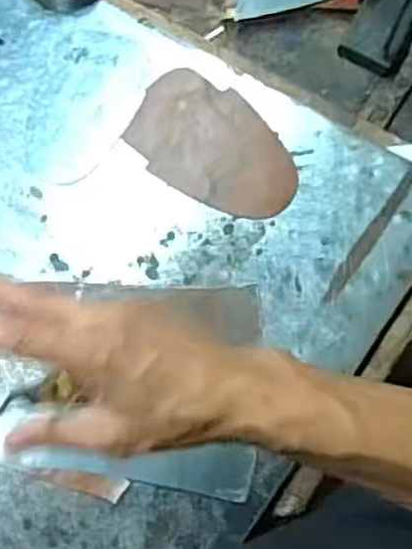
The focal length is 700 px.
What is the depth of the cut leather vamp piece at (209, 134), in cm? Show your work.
Edge pixels: (138, 107), (296, 192)
Real span ≈ 15.8 cm
Span in pixels = √((296 - 138)² + (192 - 107)²) = 179 px
Distance = focal length · real span / span in pixels = 700 · 15.8 / 179 = 61.8 cm
